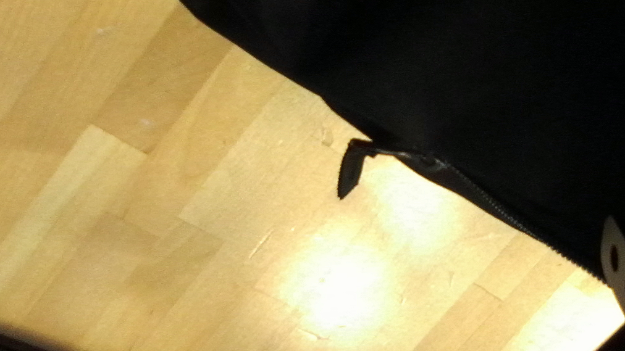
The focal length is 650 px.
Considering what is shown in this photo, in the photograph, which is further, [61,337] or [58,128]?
[61,337]

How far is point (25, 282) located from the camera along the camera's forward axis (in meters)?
0.338

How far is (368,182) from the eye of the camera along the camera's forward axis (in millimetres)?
344

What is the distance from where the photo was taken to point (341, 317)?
1.253ft

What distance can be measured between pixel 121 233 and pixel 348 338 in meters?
0.143

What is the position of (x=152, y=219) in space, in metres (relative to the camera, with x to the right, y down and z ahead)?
(-0.076, 0.022, 0.334)

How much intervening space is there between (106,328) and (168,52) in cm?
15.2

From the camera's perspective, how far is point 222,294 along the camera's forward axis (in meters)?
0.361

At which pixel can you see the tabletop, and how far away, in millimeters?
(113,107), 307 millimeters

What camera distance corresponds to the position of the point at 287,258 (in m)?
0.357

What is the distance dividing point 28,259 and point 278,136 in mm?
130

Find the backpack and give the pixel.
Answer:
(572, 32)

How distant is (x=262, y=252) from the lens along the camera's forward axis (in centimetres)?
35.3

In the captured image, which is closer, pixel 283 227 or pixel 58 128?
pixel 58 128

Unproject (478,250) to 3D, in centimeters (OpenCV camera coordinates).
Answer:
(9.9, 4.5, 37.7)

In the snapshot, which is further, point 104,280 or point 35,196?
point 104,280

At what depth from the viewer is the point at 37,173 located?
31.5 cm

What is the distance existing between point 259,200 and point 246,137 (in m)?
0.036

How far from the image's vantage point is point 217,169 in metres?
0.328
